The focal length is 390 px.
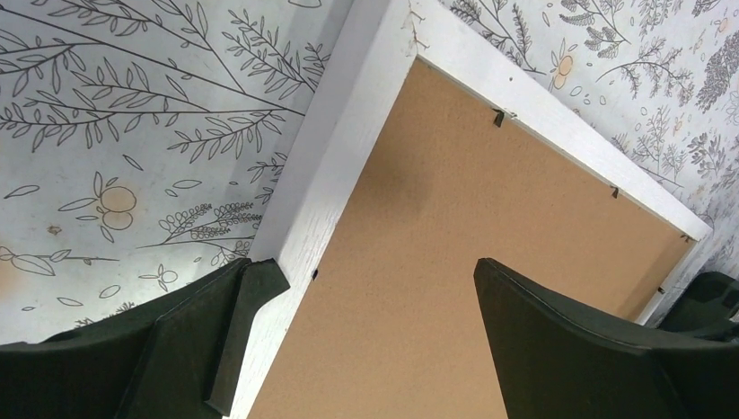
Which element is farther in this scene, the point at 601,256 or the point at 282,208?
the point at 601,256

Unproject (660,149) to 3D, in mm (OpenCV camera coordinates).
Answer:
(234, -48, 306)

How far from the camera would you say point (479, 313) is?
9.59 inches

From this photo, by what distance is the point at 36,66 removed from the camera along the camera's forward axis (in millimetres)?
105

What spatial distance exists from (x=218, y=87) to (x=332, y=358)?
0.444 feet

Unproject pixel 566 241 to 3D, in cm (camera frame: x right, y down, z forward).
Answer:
(13.2, 2.1, 25.7)

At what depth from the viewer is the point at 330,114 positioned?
136mm

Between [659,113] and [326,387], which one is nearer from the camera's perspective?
[326,387]

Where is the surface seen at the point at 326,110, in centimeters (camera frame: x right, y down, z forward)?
(-1.5, -3.5, 13.9)

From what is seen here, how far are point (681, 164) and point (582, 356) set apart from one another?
36.3 cm

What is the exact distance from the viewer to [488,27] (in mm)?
172

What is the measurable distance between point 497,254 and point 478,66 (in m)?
0.114

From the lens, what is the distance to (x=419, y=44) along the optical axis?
0.135 metres

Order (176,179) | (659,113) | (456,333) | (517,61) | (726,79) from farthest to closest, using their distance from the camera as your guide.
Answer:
(726,79) → (659,113) → (456,333) → (517,61) → (176,179)

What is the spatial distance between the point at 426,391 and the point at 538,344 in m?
0.183

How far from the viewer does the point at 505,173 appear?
0.193 meters

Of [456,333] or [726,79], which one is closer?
[456,333]

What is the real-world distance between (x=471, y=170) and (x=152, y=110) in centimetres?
13.1

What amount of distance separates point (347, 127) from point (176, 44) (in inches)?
2.30

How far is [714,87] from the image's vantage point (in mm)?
304

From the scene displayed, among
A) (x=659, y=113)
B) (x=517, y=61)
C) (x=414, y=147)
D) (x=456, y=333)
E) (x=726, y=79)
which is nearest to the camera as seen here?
(x=414, y=147)

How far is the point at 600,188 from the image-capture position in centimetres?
24.7

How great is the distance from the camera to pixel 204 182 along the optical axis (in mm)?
141
